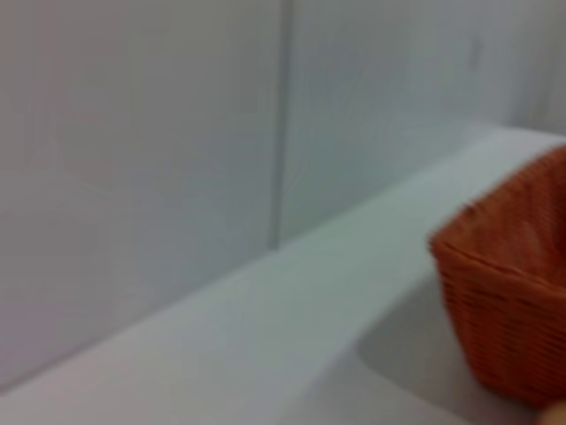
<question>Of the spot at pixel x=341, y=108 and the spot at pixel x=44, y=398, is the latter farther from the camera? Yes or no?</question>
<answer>No.</answer>
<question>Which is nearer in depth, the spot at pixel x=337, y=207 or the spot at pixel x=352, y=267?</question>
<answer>spot at pixel x=352, y=267</answer>
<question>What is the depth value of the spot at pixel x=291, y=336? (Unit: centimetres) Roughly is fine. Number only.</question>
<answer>40</answer>
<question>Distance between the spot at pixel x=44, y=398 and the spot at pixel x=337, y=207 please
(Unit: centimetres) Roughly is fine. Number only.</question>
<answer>34</answer>
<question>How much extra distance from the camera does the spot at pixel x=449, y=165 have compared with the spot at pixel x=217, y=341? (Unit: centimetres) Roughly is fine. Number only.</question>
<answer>37</answer>
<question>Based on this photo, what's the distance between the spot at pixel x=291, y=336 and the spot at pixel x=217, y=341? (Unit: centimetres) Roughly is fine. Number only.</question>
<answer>5</answer>
